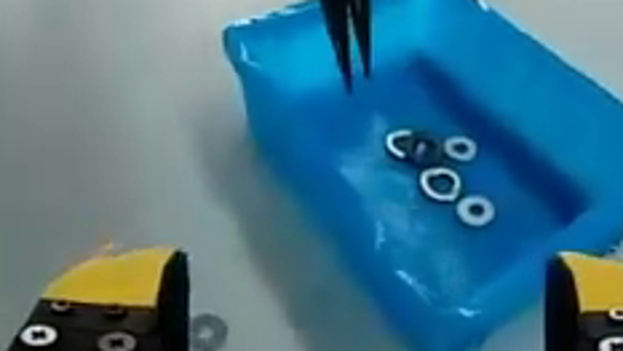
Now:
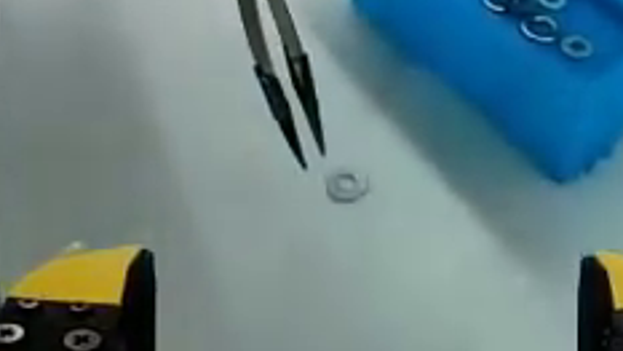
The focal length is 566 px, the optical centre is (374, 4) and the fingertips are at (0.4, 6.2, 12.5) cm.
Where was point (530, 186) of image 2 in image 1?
out of view
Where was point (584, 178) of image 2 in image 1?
out of view
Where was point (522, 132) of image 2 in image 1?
[396, 307]
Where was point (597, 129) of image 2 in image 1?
[476, 318]
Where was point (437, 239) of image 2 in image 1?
out of view
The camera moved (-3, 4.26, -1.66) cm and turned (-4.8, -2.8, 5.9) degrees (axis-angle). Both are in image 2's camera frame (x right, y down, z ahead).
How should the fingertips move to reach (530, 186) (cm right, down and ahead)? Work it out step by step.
In image 1: out of view, so can't triangulate
Depth by eye ≈ 19.2 cm
Right of the camera ≈ 5.7 cm
Down from the camera ≈ 6.6 cm
Offset = (right, down, depth) − fingertips = (5.7, 6.6, 19.2) − (0.4, 6.2, 12.5) = (5.3, 0.4, 6.7) cm
Would closing now pinch that exact spot? no
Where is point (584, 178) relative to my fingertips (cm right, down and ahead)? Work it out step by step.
In image 1: out of view, so can't triangulate
Depth by eye ≈ 19.2 cm
Right of the camera ≈ 7.8 cm
Down from the camera ≈ 6.4 cm
Offset = (right, down, depth) − fingertips = (7.8, 6.4, 19.2) − (0.4, 6.2, 12.5) = (7.4, 0.2, 6.7) cm
Would closing now pinch that exact spot? no
